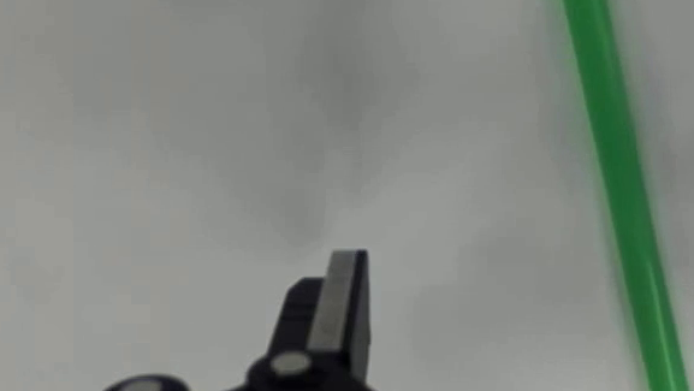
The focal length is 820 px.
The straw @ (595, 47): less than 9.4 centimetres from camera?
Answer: no
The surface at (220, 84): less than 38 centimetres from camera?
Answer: yes
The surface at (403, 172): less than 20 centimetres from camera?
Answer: yes
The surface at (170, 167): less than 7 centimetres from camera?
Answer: no
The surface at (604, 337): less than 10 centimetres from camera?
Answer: no
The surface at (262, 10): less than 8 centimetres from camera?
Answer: no
